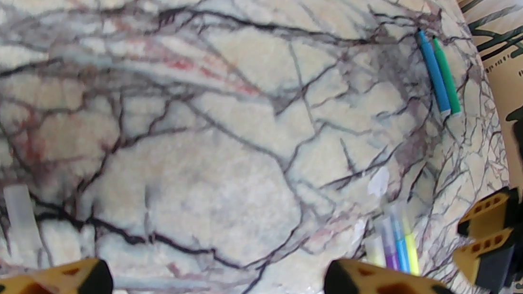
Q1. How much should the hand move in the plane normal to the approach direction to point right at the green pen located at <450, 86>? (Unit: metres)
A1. Right 0.333 m and down 0.034 m

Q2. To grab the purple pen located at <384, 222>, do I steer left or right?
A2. Right

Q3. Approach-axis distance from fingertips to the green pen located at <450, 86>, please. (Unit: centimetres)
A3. 25.4 cm

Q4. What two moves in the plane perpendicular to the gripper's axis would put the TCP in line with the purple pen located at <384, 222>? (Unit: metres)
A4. Right 0.156 m and down 0.109 m

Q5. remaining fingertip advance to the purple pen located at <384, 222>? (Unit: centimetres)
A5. 10.8 cm

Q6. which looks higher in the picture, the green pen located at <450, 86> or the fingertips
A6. The green pen located at <450, 86>

